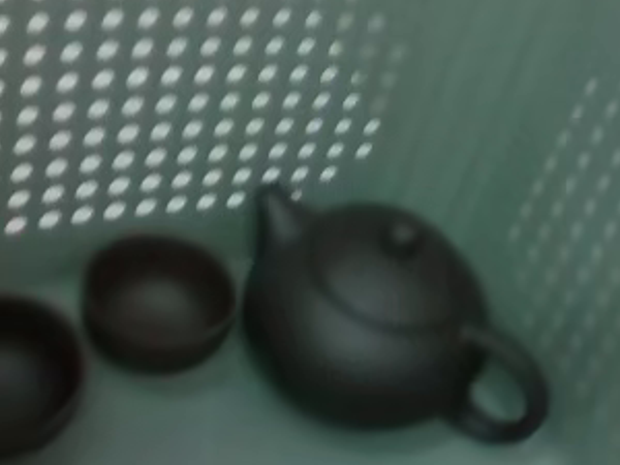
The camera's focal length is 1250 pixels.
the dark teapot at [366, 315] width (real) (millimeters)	93
